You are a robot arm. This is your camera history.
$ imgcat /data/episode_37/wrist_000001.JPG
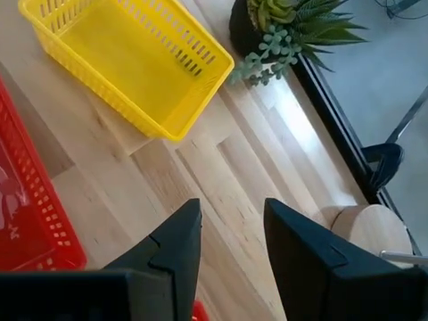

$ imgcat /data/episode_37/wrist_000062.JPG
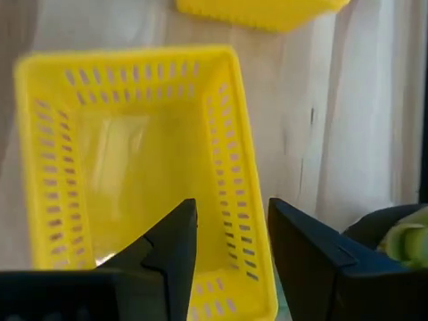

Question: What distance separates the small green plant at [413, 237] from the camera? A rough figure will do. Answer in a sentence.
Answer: The small green plant at [413, 237] has a depth from the camera of 162 mm.

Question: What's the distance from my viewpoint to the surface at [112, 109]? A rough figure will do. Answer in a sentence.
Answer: The surface at [112, 109] lies at roughly 199 mm from the camera.

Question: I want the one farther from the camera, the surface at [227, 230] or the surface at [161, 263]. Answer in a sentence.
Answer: From the camera's viewpoint, the farther of the surface at [227, 230] and the surface at [161, 263] is the surface at [227, 230].

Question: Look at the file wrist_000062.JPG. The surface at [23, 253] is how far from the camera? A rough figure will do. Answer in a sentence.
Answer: The camera depth at the surface at [23, 253] is 179 mm.

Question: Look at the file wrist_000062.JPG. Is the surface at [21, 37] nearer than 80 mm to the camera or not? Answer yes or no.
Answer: no

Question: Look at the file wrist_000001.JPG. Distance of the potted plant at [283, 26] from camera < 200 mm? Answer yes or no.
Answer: no

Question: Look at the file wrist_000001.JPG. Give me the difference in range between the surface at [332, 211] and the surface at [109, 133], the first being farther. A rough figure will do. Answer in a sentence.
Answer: Along the depth axis, the surface at [332, 211] lies beyond the surface at [109, 133] by 146 mm.

